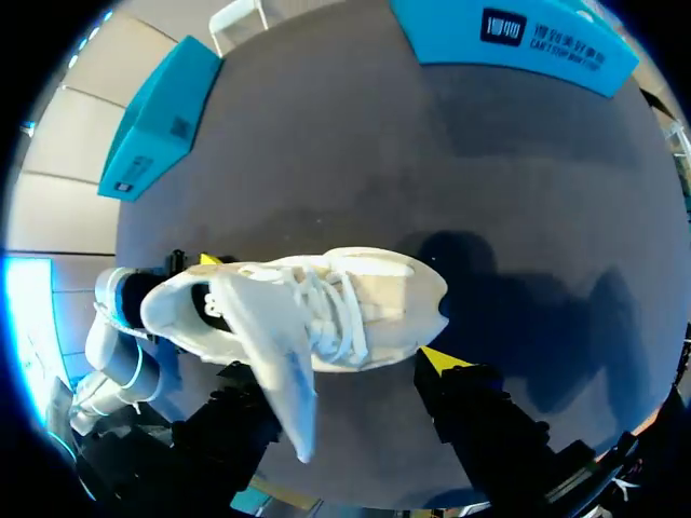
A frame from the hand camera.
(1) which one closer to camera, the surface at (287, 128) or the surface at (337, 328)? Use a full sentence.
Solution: Of the surface at (287, 128) and the surface at (337, 328), nearest the camera position is the surface at (337, 328).
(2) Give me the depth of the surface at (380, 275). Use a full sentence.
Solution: The distance between the camera and the surface at (380, 275) comes out to 0.148 m.
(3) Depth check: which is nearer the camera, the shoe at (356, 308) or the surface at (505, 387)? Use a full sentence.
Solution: Of the shoe at (356, 308) and the surface at (505, 387), the one in front from the camera's view is the shoe at (356, 308).
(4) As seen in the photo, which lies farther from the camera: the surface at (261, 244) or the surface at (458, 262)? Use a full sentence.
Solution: Seen from the camera, of the surface at (261, 244) and the surface at (458, 262) the further one is the surface at (261, 244).
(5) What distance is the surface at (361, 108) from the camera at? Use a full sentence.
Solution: Along the camera's viewing axis, the surface at (361, 108) is 0.214 m out.
